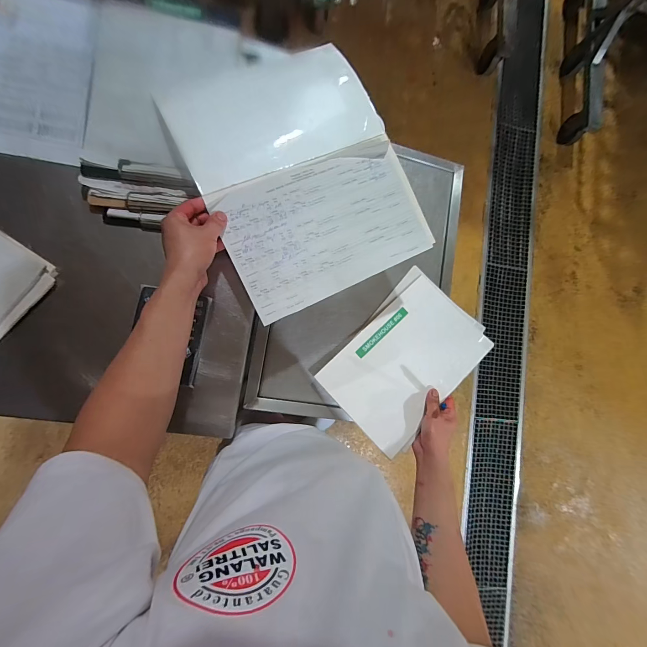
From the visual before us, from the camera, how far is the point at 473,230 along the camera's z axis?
1.677 metres

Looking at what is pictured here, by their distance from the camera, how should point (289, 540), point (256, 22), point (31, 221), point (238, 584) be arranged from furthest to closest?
point (256, 22) → point (31, 221) → point (289, 540) → point (238, 584)

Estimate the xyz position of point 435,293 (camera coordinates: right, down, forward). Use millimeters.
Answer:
(252, -67, 672)

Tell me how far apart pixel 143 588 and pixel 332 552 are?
0.131 m

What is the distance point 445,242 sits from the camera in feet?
2.308

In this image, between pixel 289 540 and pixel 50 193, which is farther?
pixel 50 193

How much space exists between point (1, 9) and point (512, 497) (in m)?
2.388

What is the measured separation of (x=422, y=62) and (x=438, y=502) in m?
2.177

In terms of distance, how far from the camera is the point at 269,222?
0.490 meters

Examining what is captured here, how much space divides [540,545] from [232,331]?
2099 millimetres

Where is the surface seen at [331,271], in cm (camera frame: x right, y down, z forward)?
(1.4, -8.8, 50.7)

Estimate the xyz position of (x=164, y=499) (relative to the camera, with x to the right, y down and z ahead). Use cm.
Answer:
(-69.4, 77.0, 130.1)

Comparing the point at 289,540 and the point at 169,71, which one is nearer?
the point at 289,540

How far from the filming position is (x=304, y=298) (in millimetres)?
496

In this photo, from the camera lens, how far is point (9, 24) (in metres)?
0.491

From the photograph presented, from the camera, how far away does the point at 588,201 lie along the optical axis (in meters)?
1.757

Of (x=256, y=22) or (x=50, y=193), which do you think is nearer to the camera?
(x=50, y=193)

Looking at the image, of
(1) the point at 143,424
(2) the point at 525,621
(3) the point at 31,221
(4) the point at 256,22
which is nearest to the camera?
(1) the point at 143,424

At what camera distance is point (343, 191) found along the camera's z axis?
1.706 ft

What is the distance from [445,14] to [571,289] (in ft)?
5.978

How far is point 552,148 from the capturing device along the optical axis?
5.748ft

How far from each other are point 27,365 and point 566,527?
94.23 inches

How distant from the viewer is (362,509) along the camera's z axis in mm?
298
